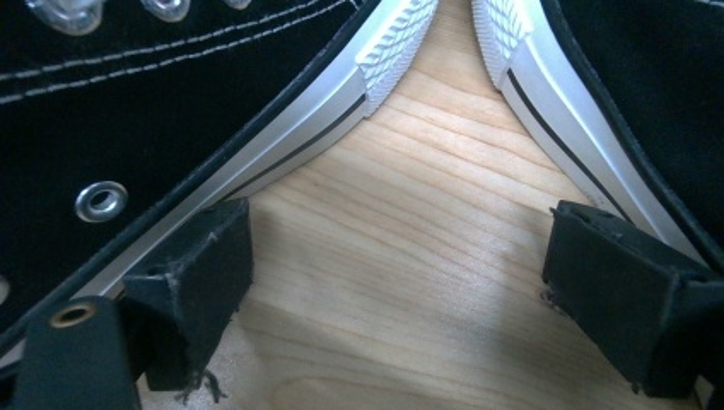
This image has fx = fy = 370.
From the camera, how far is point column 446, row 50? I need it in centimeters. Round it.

14 cm

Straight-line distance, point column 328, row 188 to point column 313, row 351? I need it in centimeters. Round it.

5 cm

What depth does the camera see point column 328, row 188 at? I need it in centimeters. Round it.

11 cm

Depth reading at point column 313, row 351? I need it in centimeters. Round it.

9 cm

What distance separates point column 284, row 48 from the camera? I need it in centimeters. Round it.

9 cm

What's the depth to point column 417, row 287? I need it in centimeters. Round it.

10 cm

